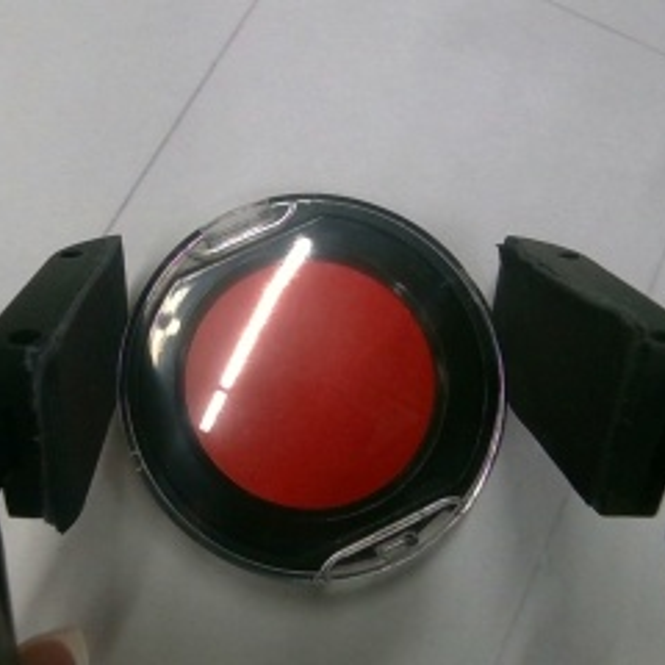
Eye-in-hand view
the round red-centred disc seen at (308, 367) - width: 37 millimetres
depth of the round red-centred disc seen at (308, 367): 89 millimetres
